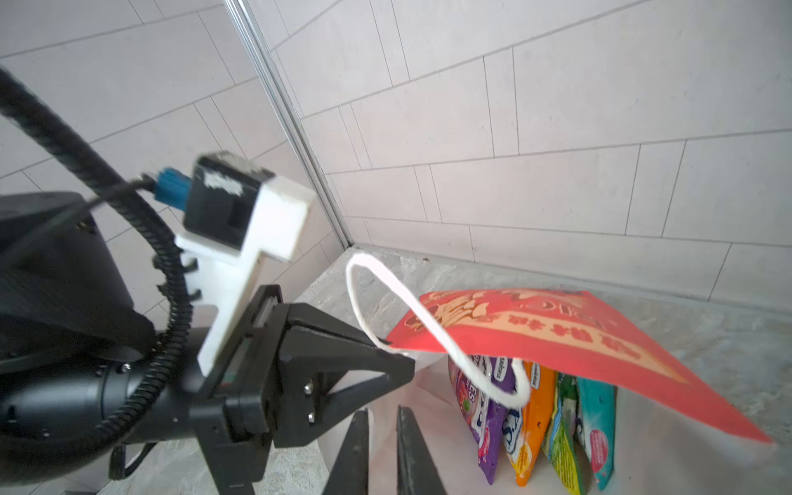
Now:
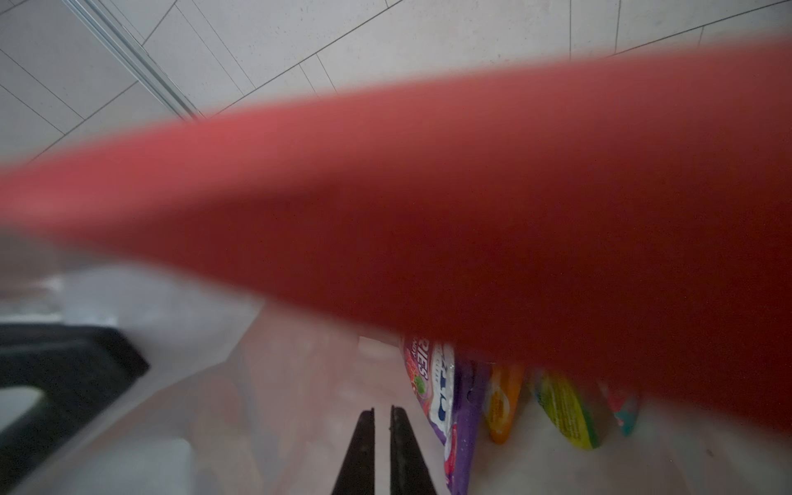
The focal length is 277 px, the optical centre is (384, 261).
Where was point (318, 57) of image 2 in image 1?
[430, 162]
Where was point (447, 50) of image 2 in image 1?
[531, 189]
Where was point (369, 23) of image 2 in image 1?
[477, 156]
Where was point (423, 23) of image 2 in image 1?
[517, 168]
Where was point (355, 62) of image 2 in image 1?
[457, 174]
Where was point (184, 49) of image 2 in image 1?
[329, 126]
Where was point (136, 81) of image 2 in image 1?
[286, 136]
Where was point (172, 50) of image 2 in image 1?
[319, 124]
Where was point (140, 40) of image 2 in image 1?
[299, 112]
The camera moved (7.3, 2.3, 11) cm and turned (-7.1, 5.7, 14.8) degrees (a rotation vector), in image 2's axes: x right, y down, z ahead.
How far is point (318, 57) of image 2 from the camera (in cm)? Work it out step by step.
Same point in image 1: (430, 162)
Lens distortion: small, but non-square pixels can throw off triangulation
Depth ≈ 39.6 cm
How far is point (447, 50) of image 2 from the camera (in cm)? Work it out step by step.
Same point in image 1: (531, 189)
Lens distortion: small, but non-square pixels can throw off triangulation
Depth ≈ 33.0 cm
